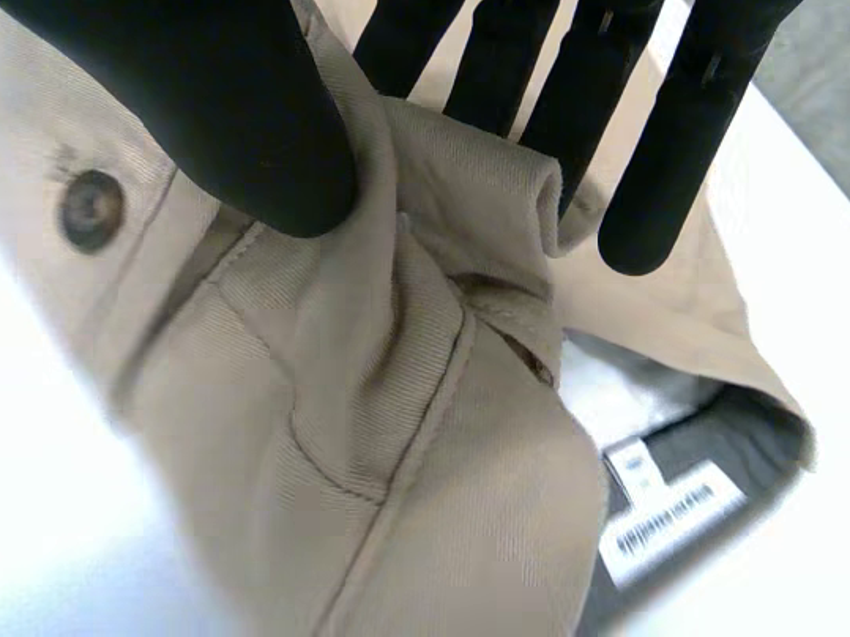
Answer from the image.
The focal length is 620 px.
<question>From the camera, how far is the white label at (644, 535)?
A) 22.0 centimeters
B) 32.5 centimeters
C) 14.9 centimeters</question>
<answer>A</answer>
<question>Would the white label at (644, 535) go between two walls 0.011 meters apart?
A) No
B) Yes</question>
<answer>A</answer>
